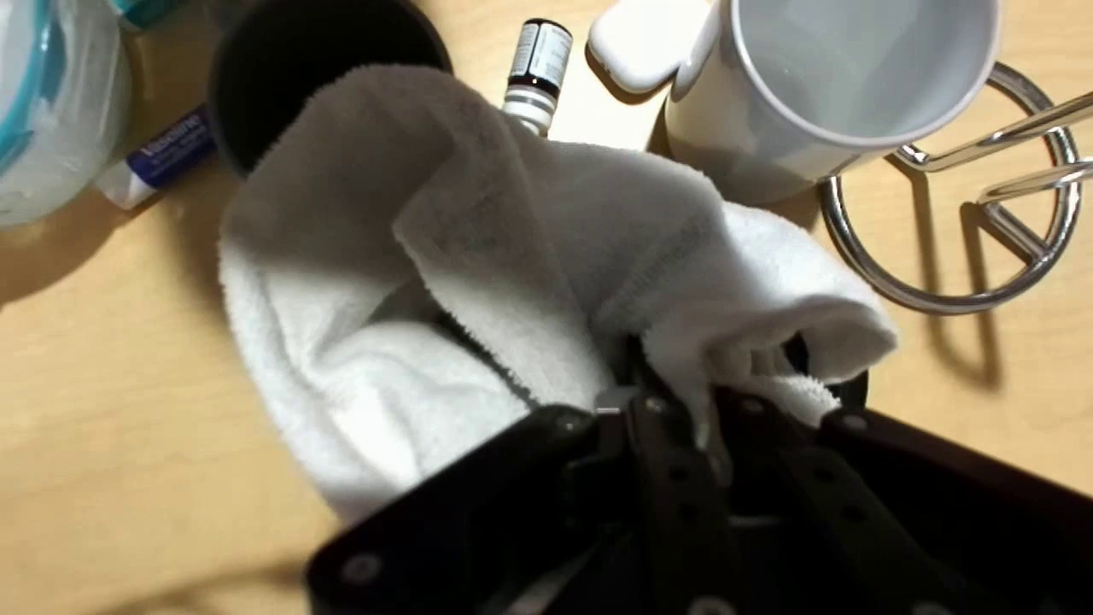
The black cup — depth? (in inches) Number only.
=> 9.7
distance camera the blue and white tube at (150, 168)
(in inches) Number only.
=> 11.5
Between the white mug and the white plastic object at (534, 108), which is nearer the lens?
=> white mug
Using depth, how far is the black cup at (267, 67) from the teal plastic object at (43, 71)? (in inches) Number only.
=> 3.1
